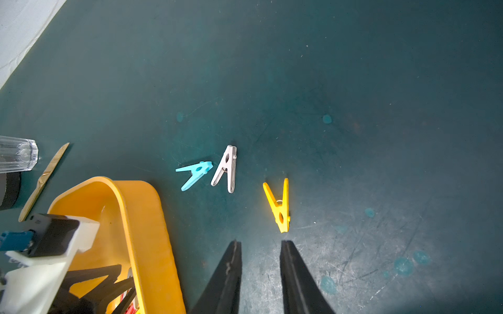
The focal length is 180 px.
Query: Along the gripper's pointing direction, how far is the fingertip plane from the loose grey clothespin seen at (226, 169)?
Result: Around 14.4 cm forward.
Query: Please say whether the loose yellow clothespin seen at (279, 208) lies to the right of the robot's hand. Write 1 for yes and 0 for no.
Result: 1
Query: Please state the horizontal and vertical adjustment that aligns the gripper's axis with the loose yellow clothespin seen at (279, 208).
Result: It's 2.7 cm right and 5.9 cm down.
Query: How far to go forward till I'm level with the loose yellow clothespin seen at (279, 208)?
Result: 10.1 cm more.
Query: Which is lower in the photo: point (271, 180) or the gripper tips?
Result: In the photo, the gripper tips appear lower than point (271, 180).
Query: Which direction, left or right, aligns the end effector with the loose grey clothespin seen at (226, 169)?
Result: Left, as far as I can tell.
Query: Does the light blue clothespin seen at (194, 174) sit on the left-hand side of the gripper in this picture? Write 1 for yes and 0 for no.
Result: 1
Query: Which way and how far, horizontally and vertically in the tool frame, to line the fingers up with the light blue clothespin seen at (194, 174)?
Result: You'd move 8.8 cm left and 4.8 cm down.
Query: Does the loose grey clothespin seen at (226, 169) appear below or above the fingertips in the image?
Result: The loose grey clothespin seen at (226, 169) appears above the fingertips in the image.
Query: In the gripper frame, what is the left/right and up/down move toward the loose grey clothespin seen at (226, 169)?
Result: Shift 4.1 cm left and 3.6 cm down.
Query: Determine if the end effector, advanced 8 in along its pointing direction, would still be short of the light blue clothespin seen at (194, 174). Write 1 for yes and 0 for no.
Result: 0
